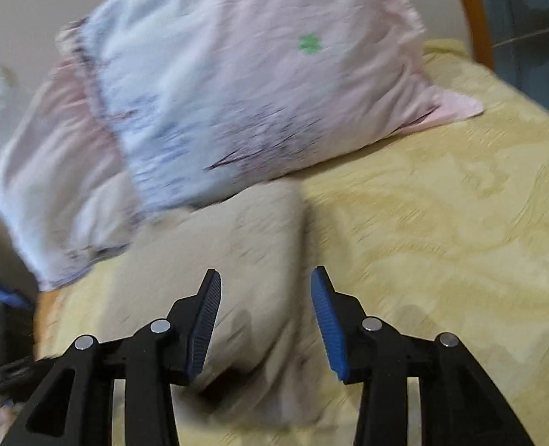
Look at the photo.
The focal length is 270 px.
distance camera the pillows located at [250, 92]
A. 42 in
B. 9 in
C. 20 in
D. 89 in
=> B
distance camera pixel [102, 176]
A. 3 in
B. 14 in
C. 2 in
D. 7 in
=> B
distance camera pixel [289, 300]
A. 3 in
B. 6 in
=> B
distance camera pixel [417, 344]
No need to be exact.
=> 3 in
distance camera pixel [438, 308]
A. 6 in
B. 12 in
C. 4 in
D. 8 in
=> A
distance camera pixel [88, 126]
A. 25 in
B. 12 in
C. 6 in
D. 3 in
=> B
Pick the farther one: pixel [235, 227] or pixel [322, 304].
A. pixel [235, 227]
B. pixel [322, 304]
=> A
